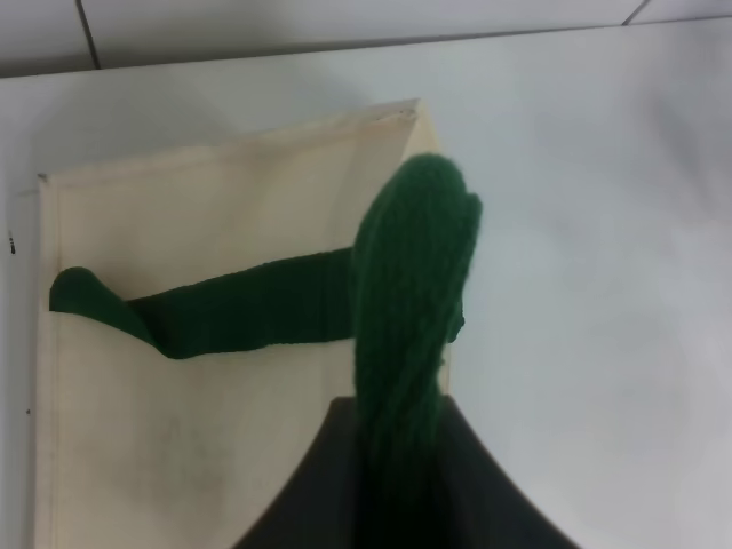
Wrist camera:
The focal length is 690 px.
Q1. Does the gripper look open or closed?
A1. Closed, or nearly so

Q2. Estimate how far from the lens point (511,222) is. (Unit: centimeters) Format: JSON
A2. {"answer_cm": 48.9}

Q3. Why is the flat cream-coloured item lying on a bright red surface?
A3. The surface under the cream-coloured item isn't red; it is pale grey.

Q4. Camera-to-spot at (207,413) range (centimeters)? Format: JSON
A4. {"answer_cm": 40.1}

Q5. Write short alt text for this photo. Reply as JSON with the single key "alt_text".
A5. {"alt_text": "Dark green material seen from above, with part of it lying across a cream-coloured item on a pale grey surface."}

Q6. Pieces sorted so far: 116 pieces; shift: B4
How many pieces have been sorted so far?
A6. 116 pieces

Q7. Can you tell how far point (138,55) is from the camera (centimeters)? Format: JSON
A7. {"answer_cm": 47.5}

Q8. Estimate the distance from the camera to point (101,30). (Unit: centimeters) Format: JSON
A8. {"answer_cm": 44.6}

